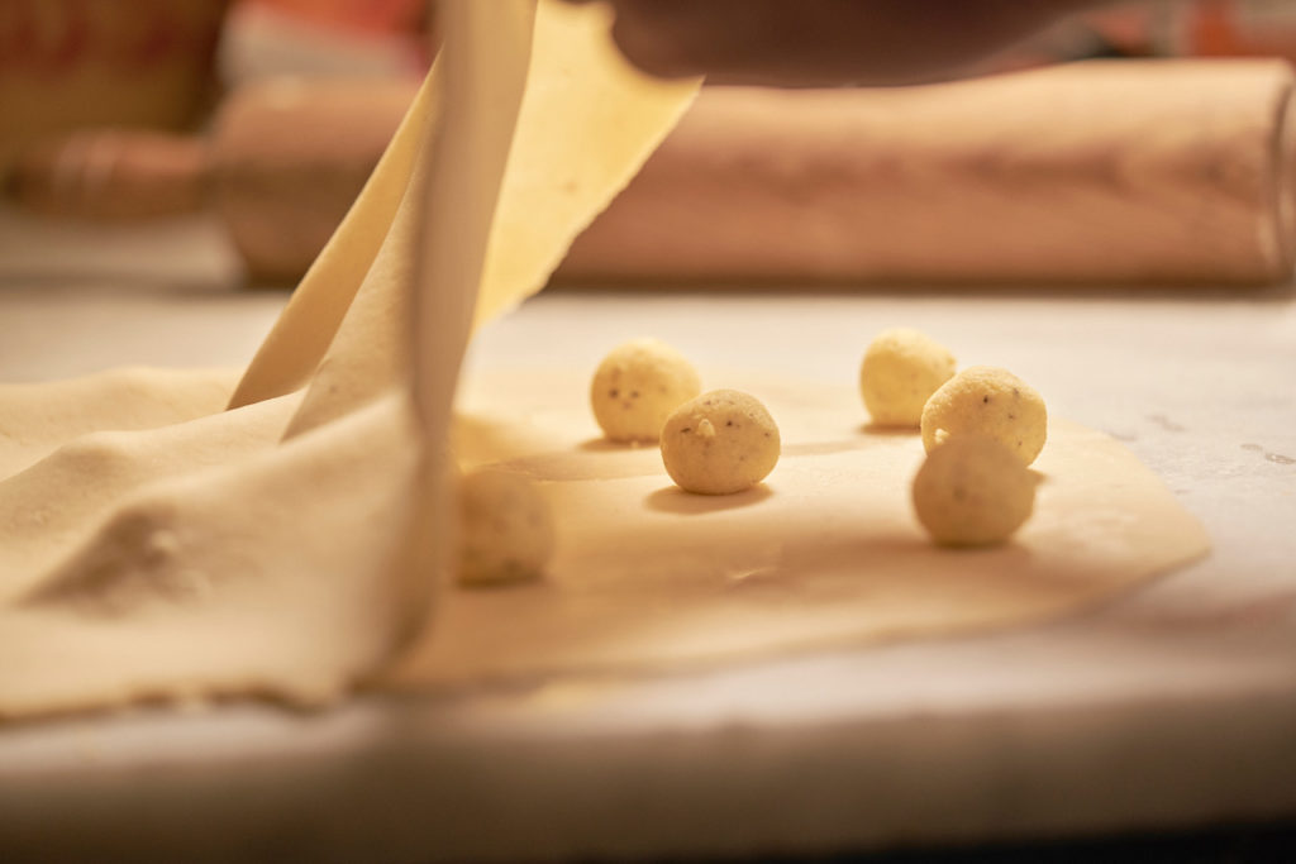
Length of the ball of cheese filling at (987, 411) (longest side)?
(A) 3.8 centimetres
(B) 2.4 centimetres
(B) 2.4 centimetres
